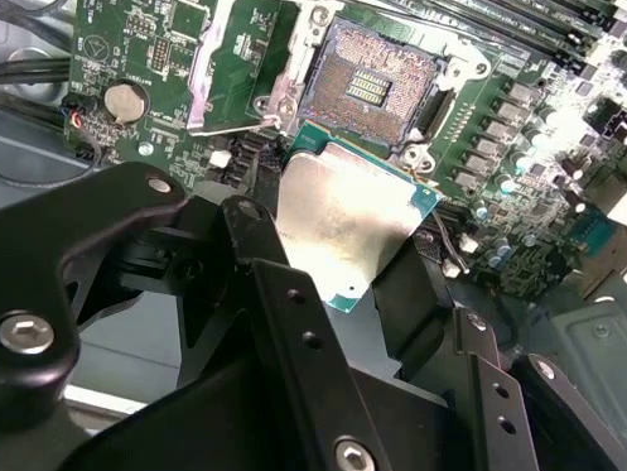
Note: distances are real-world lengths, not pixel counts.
What is the Euclidean distance between the spot at (444, 399) and the spot at (66, 59)?
Answer:
around 10.0 inches
Any idea how far the cpu cover at pixel (240, 57) is from the spot at (101, 154)?
Answer:
around 3.7 inches
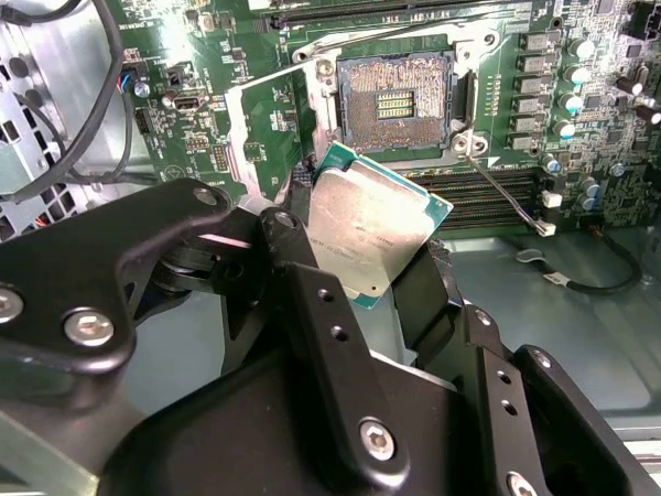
What is the Euclidean distance between the cpu cover at pixel (237, 132) and the spot at (656, 392)?
Answer:
around 8.4 inches
Any idea how far the spot at (44, 132) is from the spot at (475, 24)?
Answer:
around 9.7 inches
